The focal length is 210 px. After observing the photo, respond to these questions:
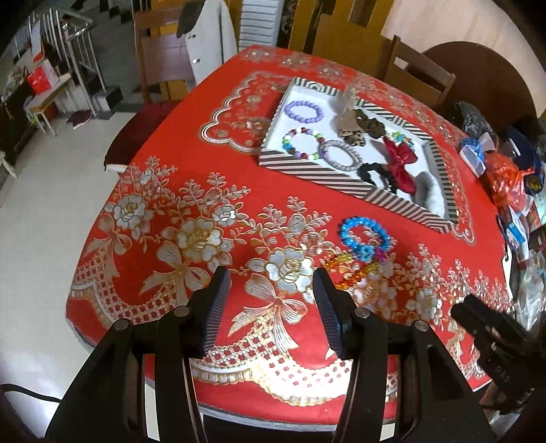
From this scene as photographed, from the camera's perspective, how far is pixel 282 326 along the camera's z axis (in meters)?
0.192

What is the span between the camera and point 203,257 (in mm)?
212

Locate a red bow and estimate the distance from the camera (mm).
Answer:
(401, 164), 293 mm

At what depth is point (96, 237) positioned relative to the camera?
19.9cm

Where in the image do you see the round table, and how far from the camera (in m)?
[119, 307], 0.172 m

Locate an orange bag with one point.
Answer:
(505, 177)

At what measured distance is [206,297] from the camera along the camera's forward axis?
0.090m

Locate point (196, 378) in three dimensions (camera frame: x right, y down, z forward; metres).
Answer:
(-0.073, 0.154, 0.156)

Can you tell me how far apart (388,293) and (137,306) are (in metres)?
0.287

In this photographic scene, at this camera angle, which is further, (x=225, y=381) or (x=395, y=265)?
(x=395, y=265)

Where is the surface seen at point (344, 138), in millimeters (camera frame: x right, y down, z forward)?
(123, -140, 313)

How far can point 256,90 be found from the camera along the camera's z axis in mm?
355

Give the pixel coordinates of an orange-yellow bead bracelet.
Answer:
[357,274]

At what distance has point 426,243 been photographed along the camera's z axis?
25.9cm

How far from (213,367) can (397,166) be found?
36.7 cm

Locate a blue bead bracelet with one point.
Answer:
[365, 237]

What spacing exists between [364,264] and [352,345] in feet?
0.605

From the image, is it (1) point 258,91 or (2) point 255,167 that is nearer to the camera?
(2) point 255,167

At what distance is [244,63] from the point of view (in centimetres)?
41.3

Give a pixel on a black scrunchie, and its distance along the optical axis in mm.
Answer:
(375, 174), 294 mm

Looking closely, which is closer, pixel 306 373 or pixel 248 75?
pixel 306 373

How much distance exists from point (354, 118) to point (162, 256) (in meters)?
0.345

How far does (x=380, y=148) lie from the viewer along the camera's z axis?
32.6 cm
